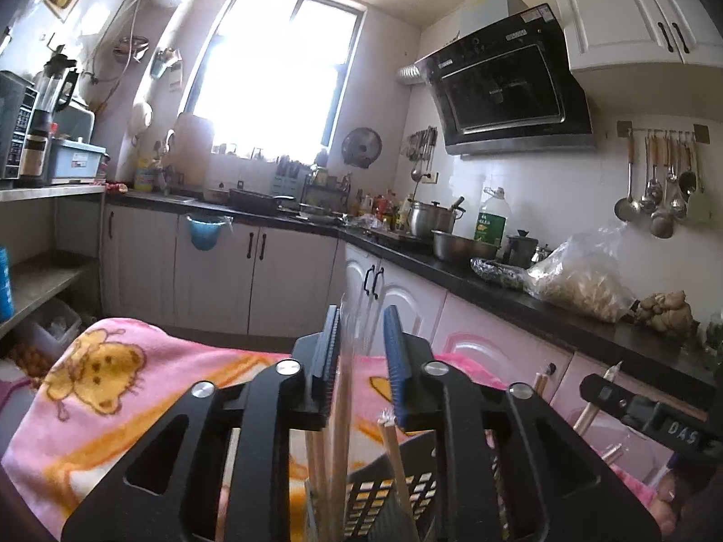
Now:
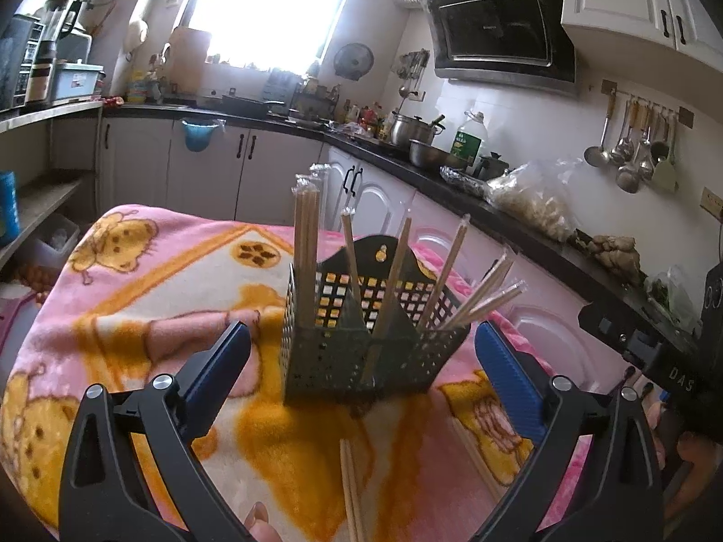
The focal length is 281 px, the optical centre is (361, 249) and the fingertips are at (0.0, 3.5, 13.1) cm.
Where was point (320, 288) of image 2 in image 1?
[351, 499]
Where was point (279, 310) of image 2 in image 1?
[297, 486]
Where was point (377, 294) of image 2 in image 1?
[430, 486]
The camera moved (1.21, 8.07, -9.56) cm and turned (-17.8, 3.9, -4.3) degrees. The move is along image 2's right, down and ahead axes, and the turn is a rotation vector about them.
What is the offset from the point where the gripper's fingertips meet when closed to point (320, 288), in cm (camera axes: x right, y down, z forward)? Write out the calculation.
Same point in image 1: (351, 499)
Lens distortion: too large to triangulate
Estimated depth ≈ 27.5 cm
Right of the camera = (x − centre x) × depth ÷ focal length = (320 − 361) × 27.5 ÷ 281 = -4.0 cm
Down from the camera = (y − centre y) × depth ÷ focal length = (288 − 249) × 27.5 ÷ 281 = 3.8 cm
From the fingertips = (right, down, depth) − fingertips = (-4.0, 3.8, 27.5) − (0.0, 3.5, 13.1) = (-4.0, 0.3, 14.4) cm
Between the fingers? no
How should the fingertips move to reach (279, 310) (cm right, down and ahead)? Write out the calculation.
Same point in image 1: (297, 486)
Lens distortion: too large to triangulate
Estimated depth ≈ 34.7 cm
Right of the camera ≈ -10.7 cm
Down from the camera ≈ 8.0 cm
From the fingertips = (right, down, depth) − fingertips = (-10.7, 8.0, 34.7) − (0.0, 3.5, 13.1) = (-10.7, 4.5, 21.6) cm
Between the fingers? no
